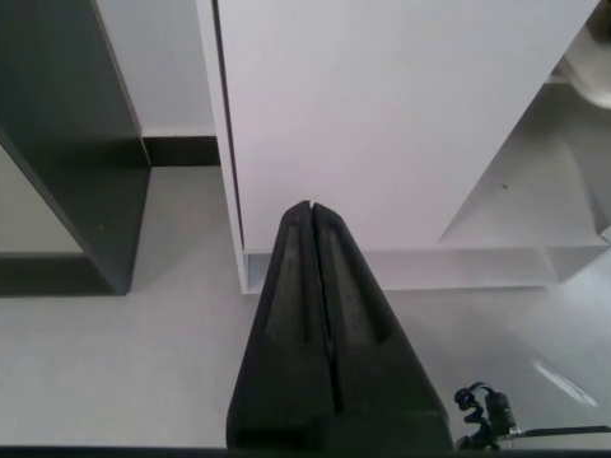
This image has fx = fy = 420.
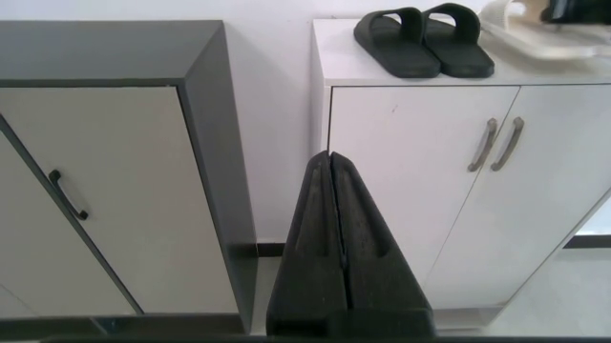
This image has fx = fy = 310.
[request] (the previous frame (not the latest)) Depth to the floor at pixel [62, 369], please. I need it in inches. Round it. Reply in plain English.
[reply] The depth is 19 inches.
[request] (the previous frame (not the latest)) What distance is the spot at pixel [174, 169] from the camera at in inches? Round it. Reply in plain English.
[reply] It's roughly 26 inches from the lens.
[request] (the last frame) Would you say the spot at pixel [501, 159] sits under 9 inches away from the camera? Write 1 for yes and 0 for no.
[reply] 0
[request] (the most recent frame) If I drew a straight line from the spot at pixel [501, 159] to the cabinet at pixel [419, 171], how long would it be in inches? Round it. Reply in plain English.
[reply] Straight line: 4 inches.
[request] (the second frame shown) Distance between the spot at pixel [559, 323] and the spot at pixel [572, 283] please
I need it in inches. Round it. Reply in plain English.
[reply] It's about 6 inches.
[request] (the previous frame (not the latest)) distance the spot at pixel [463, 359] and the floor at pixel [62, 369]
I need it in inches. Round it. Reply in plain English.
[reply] I get 20 inches.
